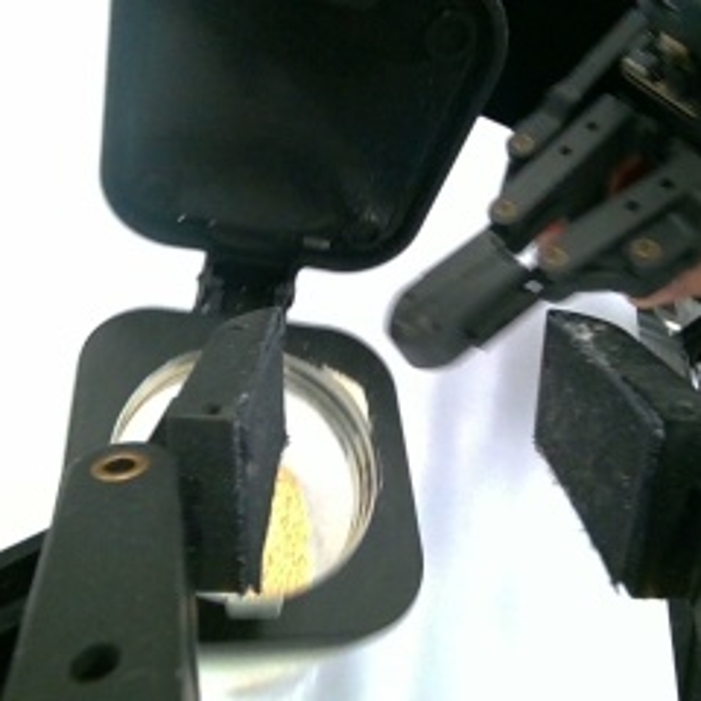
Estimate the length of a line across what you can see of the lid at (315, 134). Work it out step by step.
True span ≈ 7.3 cm
Endpoints: (106, 134), (462, 134)
Apparent span = 462 - 106 = 356 px
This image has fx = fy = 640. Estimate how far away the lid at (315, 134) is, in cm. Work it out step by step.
Depth = focal length × true span / apparent span = 640 × 7.3 / 356 = 13.1 cm
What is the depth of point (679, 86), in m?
0.163
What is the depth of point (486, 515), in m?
0.244
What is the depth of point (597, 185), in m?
0.186
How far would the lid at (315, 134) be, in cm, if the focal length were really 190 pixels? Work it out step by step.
Depth = focal length × true span / apparent span = 190 × 7.3 / 356 = 3.9 cm
